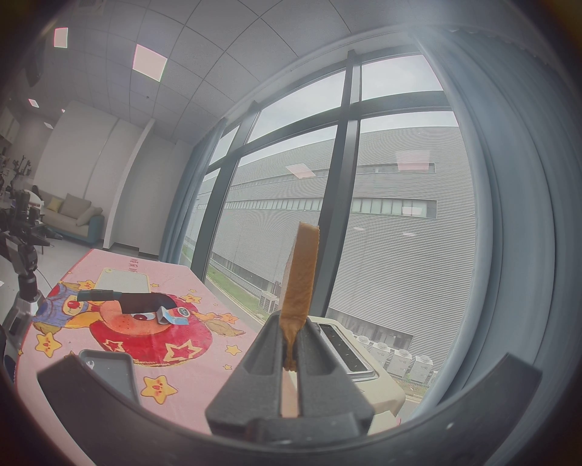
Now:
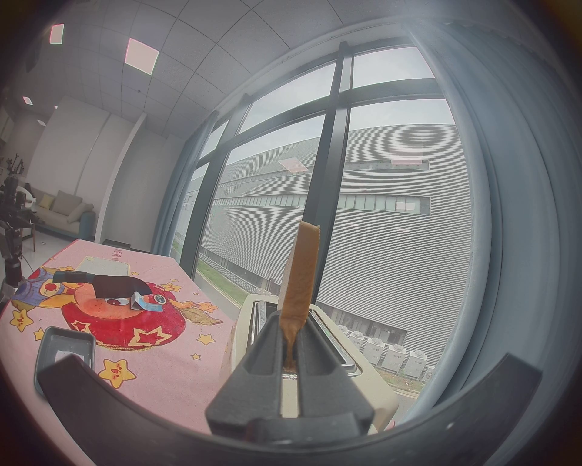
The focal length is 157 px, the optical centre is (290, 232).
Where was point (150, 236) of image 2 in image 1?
[159, 240]
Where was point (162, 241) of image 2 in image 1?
[172, 246]
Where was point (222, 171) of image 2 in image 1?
[232, 177]
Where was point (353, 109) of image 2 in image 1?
[363, 120]
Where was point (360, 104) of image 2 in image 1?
[370, 116]
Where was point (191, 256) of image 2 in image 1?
[201, 262]
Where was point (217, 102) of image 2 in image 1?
[225, 109]
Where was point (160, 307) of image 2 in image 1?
[186, 320]
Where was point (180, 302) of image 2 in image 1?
[203, 314]
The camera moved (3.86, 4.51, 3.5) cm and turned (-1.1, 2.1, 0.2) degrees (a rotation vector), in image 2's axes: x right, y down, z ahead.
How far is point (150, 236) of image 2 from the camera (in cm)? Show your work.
Match in image 1: (159, 240)
Lens distortion: too large to triangulate
Depth by eye ≈ 271.7 cm
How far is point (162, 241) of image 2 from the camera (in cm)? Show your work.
Match in image 1: (172, 246)
Lens distortion: too large to triangulate
Depth by eye ≈ 180.1 cm
